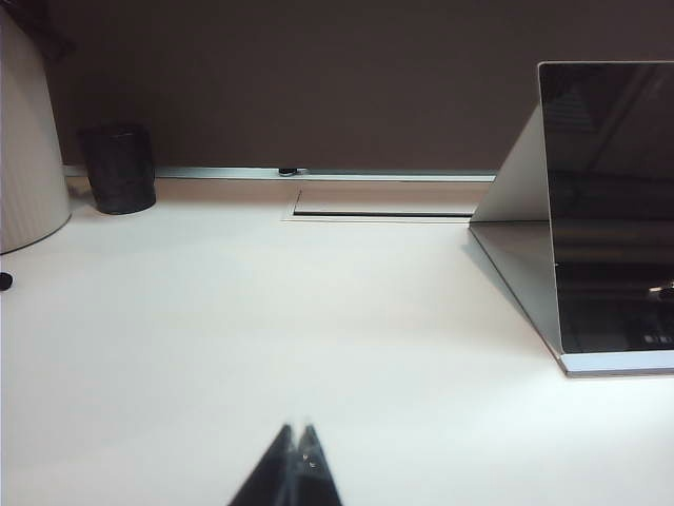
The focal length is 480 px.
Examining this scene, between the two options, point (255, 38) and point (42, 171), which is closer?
point (42, 171)

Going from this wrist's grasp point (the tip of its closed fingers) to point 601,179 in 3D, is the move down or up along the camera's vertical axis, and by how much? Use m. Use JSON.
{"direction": "up", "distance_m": 0.096}

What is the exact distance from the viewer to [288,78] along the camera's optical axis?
0.621 meters

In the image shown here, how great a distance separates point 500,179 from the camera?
1.542 feet

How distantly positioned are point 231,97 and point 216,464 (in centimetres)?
49.5

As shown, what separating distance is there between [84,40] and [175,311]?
415 mm

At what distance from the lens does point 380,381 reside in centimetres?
33.1

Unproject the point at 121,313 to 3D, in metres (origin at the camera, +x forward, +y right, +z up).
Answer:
(0.402, -0.188, -0.050)

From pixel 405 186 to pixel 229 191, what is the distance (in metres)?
0.248

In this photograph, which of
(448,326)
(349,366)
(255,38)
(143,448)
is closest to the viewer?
(143,448)

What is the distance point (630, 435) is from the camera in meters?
0.290

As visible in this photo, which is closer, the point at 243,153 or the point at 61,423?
the point at 61,423

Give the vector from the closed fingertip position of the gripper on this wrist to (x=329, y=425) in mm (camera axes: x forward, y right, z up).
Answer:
(203, -1, -68)

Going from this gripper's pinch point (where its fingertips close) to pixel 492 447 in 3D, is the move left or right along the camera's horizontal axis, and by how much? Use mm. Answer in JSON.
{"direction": "right", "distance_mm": 95}

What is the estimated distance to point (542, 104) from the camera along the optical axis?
14.67 inches

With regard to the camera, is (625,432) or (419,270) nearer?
(625,432)

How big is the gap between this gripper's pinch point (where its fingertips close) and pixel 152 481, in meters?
0.212

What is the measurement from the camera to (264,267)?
1.554 feet

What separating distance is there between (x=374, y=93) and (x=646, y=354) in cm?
43.7

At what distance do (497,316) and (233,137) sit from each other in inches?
17.44

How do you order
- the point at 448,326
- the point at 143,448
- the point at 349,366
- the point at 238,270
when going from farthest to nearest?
the point at 238,270 > the point at 448,326 > the point at 349,366 > the point at 143,448

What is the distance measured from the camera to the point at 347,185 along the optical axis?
0.682m

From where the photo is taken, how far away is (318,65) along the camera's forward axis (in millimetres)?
612

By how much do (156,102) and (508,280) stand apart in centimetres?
50.3

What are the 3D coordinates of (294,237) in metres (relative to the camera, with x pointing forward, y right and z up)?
(0.533, -0.058, 0.019)

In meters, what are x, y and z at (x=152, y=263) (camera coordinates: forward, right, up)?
(0.479, -0.194, -0.009)

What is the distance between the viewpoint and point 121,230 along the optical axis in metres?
0.548
